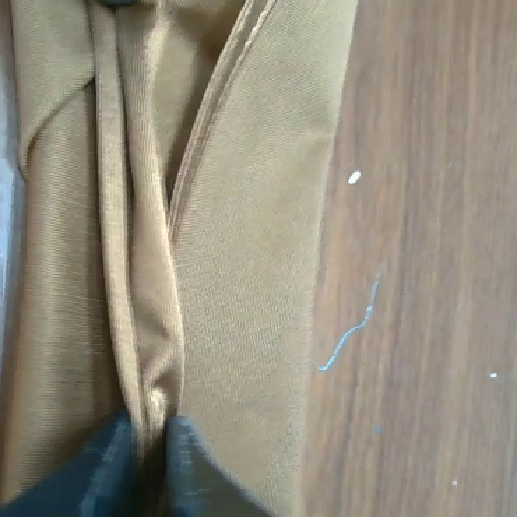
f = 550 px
**Could you work out how far sideways the hand must move to line up with the cloth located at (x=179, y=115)? [mm] Answer in JSON. Count left as positive.**
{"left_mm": -8}

**Along the gripper's pointing direction, how far is the fingertip plane from the cloth? [mm] Answer in JSON.**
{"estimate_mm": 65}

